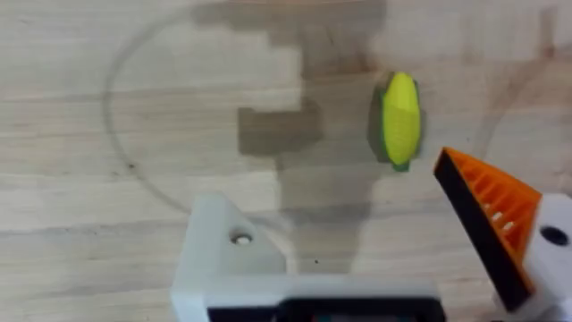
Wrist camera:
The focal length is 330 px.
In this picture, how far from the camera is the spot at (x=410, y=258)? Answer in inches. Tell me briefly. It's 11.9 inches away.
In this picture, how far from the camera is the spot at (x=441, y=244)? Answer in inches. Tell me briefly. It's 11.8 inches away.
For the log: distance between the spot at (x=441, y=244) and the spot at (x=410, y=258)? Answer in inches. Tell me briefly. Somewhere around 1.2 inches.
